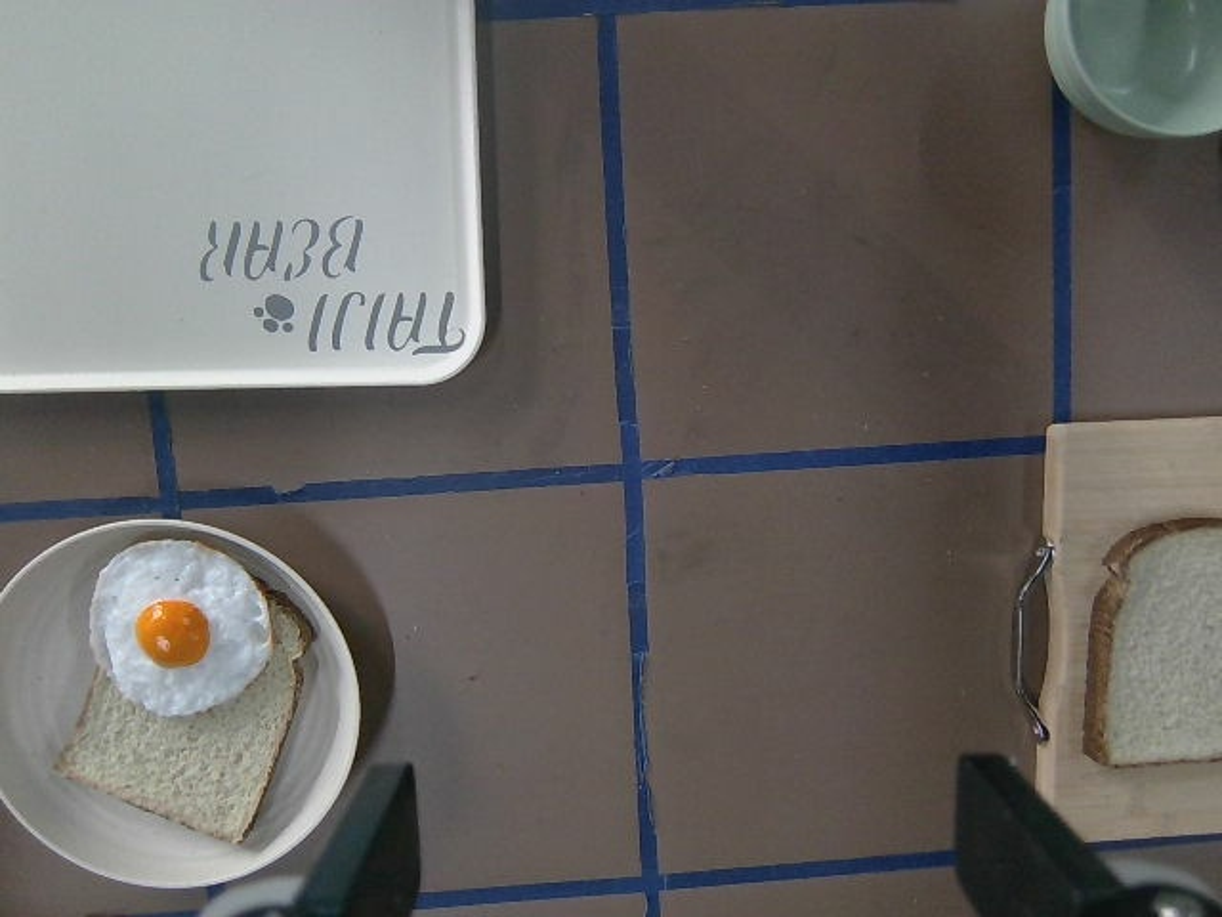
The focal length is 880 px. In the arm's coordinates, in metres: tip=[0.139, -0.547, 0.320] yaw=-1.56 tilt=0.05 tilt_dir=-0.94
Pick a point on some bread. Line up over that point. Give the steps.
Bread: at (1156, 616)
Spot straight below the gripper: (617, 527)
Offset right in the image ≈ 0.287 m
Offset up in the image ≈ -0.053 m
Image right, in the arm's axes = (cos(yaw), sin(yaw)) = (cos(-1.56), sin(-1.56)) = (0.011, -1.000)
Image up, in the arm's axes = (-sin(yaw), cos(yaw)) = (1.000, 0.011)
Move = offset right × image right + offset up × image up = 0.287 × (0.011, -1.000) + (-0.053) × (1.000, 0.011) = (-0.050, -0.288) m
Target = tip + move = (0.139, -0.547) + (-0.050, -0.288) = (0.089, -0.835) m
Distance to move = √((-0.050)² + (-0.288)²) = 0.292 m
Lined up before moving (within 0.02 m)? 0.292 ≥ 0.02, so no
